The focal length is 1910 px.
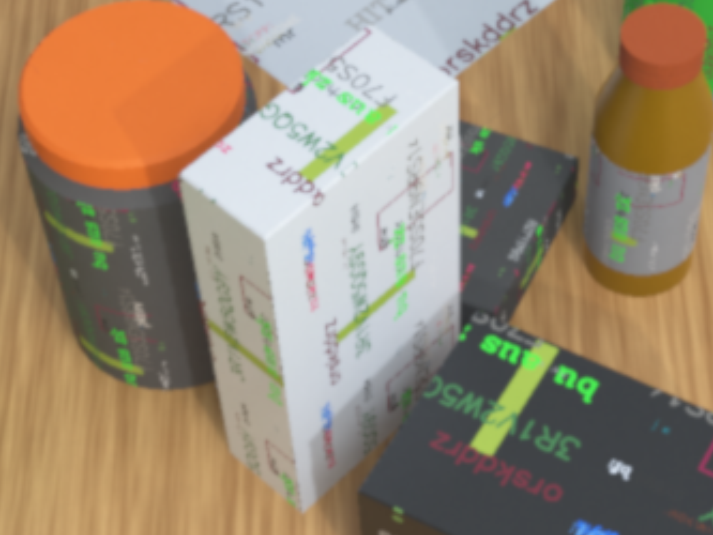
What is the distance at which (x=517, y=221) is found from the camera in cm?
77.0

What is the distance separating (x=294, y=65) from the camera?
2.835 ft

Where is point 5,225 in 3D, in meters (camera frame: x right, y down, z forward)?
(-0.151, -0.018, 0.816)

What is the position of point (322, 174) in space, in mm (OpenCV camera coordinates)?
(-11, -29, 603)

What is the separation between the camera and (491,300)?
74.7 cm

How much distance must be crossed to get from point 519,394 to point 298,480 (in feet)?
0.297

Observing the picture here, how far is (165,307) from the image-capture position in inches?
27.94

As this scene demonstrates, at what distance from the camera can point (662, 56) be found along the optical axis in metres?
0.683

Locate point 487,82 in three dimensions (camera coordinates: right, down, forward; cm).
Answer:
(5.7, -8.1, 85.2)

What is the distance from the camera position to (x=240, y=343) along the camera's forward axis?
25.95 inches

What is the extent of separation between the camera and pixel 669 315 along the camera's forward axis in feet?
2.532

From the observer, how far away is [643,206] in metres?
0.732

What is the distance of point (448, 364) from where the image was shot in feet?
2.239
